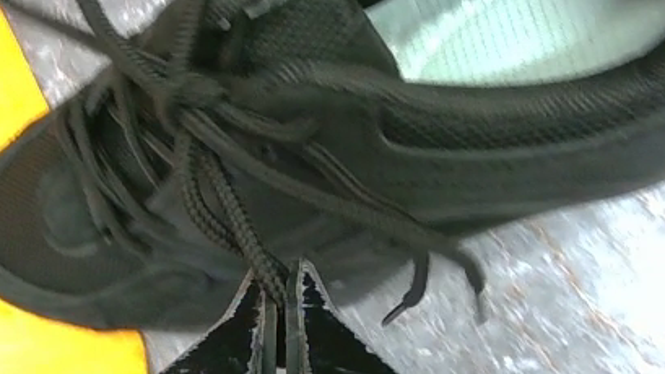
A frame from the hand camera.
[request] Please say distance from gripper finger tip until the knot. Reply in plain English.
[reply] I estimate 0.052 m.
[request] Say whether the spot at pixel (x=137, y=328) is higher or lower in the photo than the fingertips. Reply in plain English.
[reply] In the photo, the spot at pixel (x=137, y=328) appears lower than the fingertips.
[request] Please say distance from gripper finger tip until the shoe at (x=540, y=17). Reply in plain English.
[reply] I estimate 0.093 m.
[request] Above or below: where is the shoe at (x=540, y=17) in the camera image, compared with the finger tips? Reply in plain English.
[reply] The shoe at (x=540, y=17) appears above the finger tips in the camera image.
